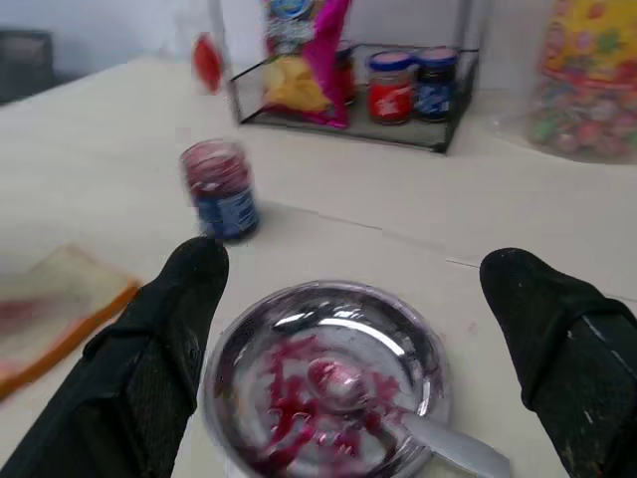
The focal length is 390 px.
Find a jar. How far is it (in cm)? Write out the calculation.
Position in the image: (390, 100)
Edges: (391, 52), (391, 123)
Span in the image = 123 - 52 = 71 px
Actual span ≈ 8.9 cm
Depth = focal length * actual span / span in the image = 390 * 8.9 / 71 = 48.9 cm
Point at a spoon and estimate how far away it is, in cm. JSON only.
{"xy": [336, 382], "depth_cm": 23.7}
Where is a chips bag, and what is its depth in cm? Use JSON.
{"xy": [304, 29], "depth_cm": 46.5}
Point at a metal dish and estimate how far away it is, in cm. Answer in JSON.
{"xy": [354, 323], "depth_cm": 26.5}
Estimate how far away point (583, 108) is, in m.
0.400
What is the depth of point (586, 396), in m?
0.065
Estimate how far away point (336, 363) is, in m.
0.248
